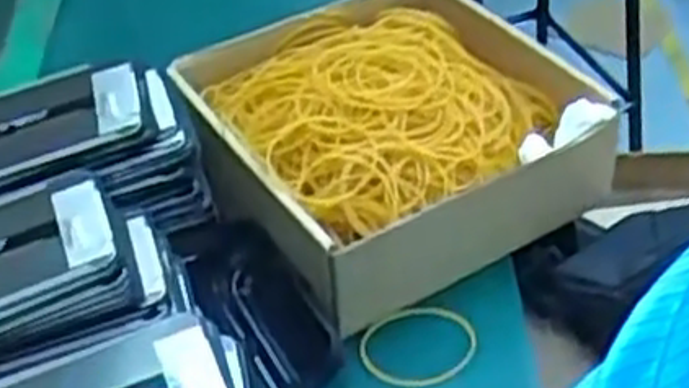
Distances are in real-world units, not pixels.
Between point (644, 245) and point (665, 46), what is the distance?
5.724 feet

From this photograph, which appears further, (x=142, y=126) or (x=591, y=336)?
(x=591, y=336)

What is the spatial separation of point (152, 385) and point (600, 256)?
265mm

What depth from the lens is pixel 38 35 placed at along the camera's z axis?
956 mm

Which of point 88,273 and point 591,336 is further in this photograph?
point 591,336

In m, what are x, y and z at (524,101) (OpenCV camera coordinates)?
(0.104, -0.054, 0.635)

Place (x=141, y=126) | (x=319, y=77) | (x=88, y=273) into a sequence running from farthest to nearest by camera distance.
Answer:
(x=319, y=77) → (x=141, y=126) → (x=88, y=273)

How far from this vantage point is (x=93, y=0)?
97.4cm

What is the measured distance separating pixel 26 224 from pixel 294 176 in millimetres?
144

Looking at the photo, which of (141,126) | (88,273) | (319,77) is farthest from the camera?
(319,77)

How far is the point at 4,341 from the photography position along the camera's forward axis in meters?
0.483

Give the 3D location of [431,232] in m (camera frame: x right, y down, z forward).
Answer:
(0.044, 0.019, 0.553)

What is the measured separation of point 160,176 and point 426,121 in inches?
5.73

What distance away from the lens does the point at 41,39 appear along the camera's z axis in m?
0.958

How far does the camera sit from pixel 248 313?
0.585 meters

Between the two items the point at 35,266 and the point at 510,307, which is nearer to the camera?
the point at 35,266

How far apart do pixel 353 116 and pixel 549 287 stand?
0.480 feet

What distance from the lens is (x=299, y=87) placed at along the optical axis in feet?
2.004

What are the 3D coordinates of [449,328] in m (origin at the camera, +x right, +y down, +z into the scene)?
(0.055, 0.071, 0.578)

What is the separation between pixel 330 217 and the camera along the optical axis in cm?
56.0

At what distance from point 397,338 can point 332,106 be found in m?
0.129

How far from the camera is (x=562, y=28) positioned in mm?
2181

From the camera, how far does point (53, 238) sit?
50.6 centimetres
